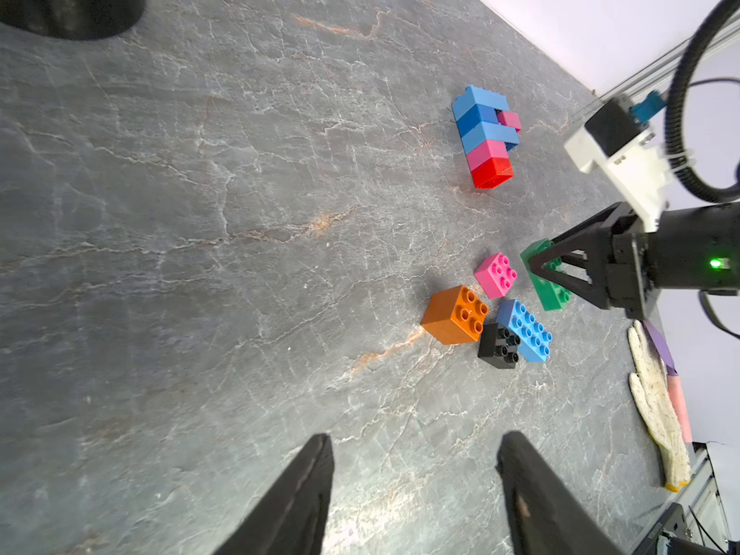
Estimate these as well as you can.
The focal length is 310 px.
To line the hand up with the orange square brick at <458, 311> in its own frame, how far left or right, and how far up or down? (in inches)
right: 1.5 in, down: 1.8 in
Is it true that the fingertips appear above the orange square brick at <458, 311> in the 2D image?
no
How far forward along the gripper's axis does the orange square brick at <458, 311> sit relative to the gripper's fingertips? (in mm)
about 142 mm
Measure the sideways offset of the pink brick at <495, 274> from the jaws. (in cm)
right: 8.3 cm
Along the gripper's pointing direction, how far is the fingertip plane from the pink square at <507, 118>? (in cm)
about 34.0 cm
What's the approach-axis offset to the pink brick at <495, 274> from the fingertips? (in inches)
about 8.3 in
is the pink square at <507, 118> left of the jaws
no
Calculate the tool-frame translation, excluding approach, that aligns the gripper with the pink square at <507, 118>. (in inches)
right: 4.4 in, up: 2.9 in
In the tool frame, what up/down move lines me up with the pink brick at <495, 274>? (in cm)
down: 5.1 cm
